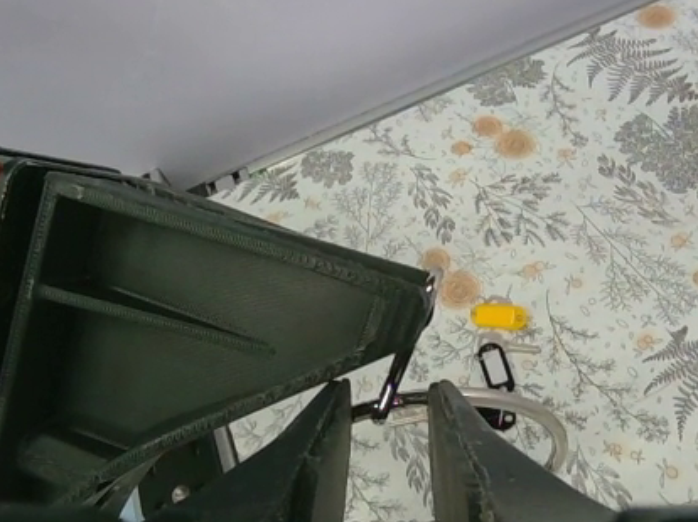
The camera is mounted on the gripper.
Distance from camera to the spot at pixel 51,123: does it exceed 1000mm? no
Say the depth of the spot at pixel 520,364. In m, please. The spot at pixel 520,364 lies at roughly 0.531m from the camera.
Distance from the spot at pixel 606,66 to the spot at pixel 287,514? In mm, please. A string stretched from the spot at pixel 287,514 to the spot at pixel 606,66 would measure 727mm.
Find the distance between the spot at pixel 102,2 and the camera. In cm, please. The spot at pixel 102,2 appears at a camera distance of 63.2cm.
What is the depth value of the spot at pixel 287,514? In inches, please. The spot at pixel 287,514 is at a depth of 3.1in.
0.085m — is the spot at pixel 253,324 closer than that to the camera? no
